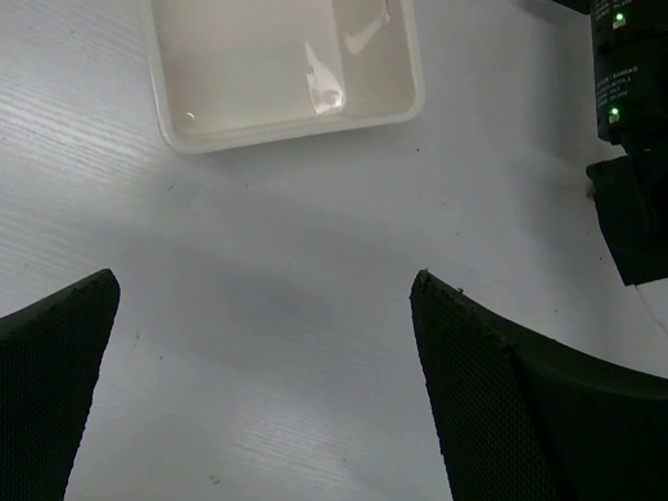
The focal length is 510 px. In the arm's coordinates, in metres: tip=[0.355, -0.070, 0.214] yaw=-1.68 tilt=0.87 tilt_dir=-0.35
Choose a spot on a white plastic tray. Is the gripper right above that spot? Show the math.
White plastic tray: pixel (276, 10)
Where the gripper would land: (195, 232)
Error right in the picture ≈ 0.054 m
Error up in the picture ≈ 0.151 m
Picture right, in the arm's axes = (cos(yaw), sin(yaw)) = (cos(-1.68), sin(-1.68)) = (-0.109, -0.994)
Picture up, in the arm's axes = (-sin(yaw), cos(yaw)) = (0.994, -0.109)
Move = error right × picture right + error up × picture up = 0.054 × (-0.109, -0.994) + 0.151 × (0.994, -0.109) = (0.144, -0.070) m
New position = tip + move = (0.355, -0.070) + (0.144, -0.070) = (0.499, -0.140) m
Distance to move = √(0.144² + (-0.070)²) = 0.160 m
Lined up (within 0.02 m)? 0.160 ≥ 0.02, so no
